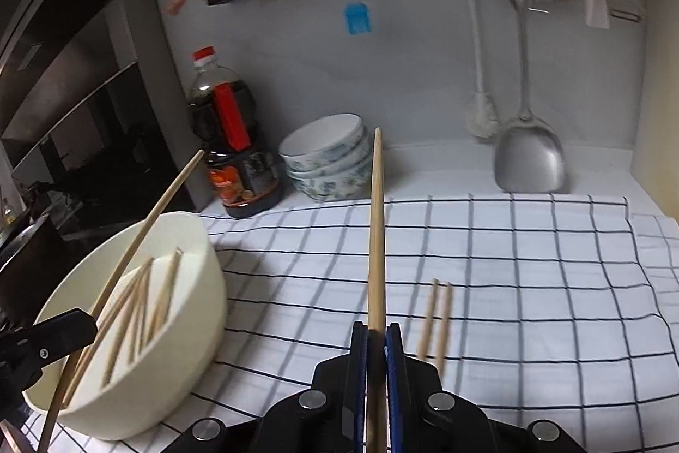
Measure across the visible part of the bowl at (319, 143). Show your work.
Physical size ≈ 10.6 cm
Opposite edges: (284, 160), (361, 122)
Size in the image = √((361 − 284)² + (160 − 122)²) = 86 px
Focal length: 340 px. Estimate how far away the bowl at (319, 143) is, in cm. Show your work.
Depth = focal length × physical size ÷ size in the image = 340 × 10.6 ÷ 86 = 41.9 cm
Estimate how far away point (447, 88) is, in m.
0.408
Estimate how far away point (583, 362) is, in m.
0.211
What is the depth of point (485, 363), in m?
0.234
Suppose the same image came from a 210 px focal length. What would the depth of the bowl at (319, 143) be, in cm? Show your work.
Depth = focal length × physical size ÷ size in the image = 210 × 10.6 ÷ 86 = 25.9 cm
